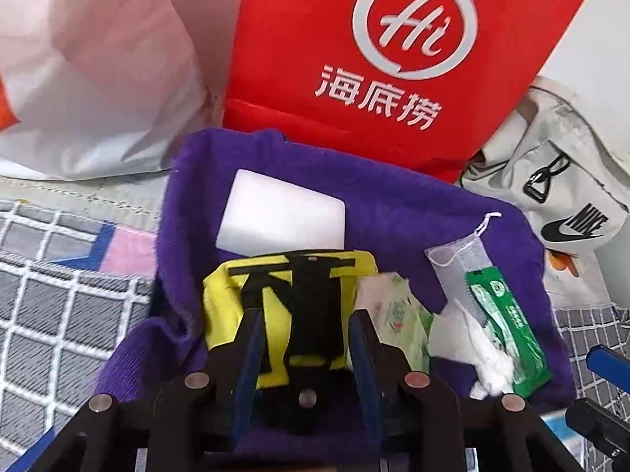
For the quickest grab of the white plastic shopping bag at pixel column 63, row 44, should the gripper parked at the left or right edge of the picture be used?
Answer:
left
Suppose another picture is butted against this photo's right edge. Is the white plastic shopping bag at pixel column 63, row 44 nearer that shared border than the opposite edge?
Answer:
no
